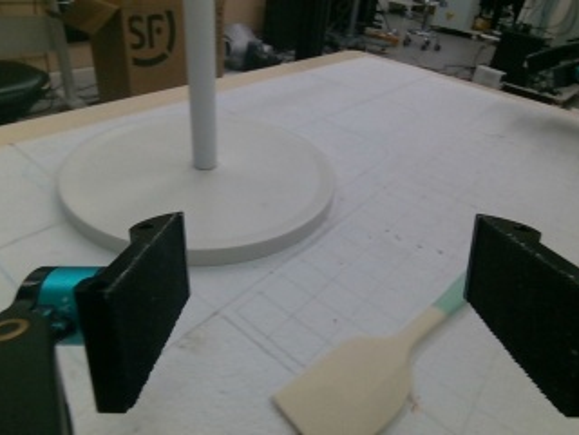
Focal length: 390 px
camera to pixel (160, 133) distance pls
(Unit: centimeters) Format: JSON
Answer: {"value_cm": 35.0}
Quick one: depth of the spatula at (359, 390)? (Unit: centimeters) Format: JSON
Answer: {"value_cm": 18.3}
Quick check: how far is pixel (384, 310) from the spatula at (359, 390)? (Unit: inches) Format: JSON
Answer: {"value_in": 2.2}
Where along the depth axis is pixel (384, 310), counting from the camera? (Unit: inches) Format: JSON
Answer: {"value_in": 8.8}
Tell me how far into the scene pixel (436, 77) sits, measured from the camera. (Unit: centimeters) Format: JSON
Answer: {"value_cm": 67.4}
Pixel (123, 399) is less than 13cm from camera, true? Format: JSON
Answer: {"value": true}
